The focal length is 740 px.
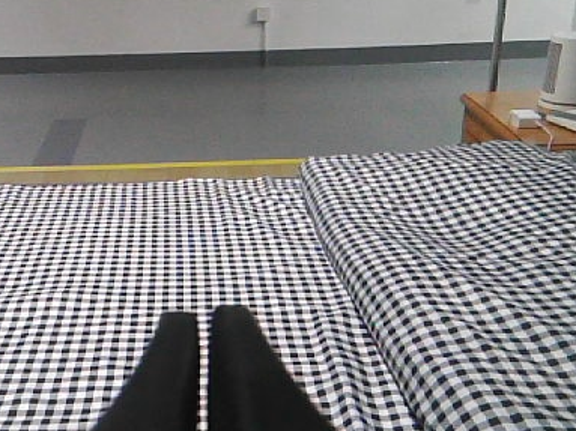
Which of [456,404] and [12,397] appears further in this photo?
[12,397]

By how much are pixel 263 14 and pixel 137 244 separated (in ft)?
11.017

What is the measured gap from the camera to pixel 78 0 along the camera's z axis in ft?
13.627

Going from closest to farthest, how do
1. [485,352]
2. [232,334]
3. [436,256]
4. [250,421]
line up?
[250,421], [232,334], [485,352], [436,256]

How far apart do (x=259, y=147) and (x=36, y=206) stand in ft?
5.975

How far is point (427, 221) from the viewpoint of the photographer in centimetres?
116.1

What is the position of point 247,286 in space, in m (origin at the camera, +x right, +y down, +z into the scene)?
(-0.059, 0.102, 1.082)

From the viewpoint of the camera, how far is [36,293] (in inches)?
41.23

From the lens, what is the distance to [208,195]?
1.399m

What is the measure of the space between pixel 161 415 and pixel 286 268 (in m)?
1.052

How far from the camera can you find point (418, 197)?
1.230m

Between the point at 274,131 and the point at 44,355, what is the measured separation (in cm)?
250.1

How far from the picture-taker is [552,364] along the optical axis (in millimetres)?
809

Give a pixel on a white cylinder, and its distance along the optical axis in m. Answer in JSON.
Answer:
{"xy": [567, 69], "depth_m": 1.898}

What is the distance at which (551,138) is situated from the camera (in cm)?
170.4

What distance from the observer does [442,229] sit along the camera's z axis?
1139 millimetres

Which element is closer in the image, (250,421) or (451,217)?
(250,421)

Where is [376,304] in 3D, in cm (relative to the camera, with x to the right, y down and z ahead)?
(11.0, 11.1, 96.9)
